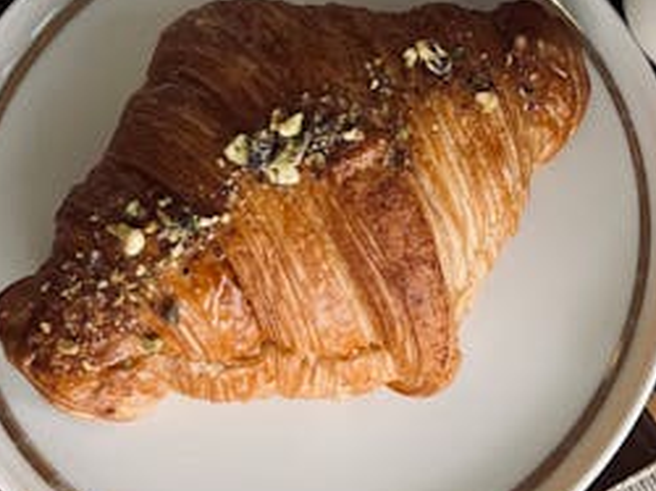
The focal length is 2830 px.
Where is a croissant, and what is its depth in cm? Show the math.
Position in the image: (297, 203)
Edge pixels: (14, 361), (575, 45)
Size in pixels = √((575 - 14)² + (361 - 45)²) = 644 px
Real size ≈ 17.6 cm
Distance = focal length · real size / size in pixels = 2830 · 17.6 / 644 = 77.3 cm
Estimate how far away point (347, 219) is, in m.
0.774
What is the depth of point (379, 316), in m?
0.775
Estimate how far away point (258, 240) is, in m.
0.768
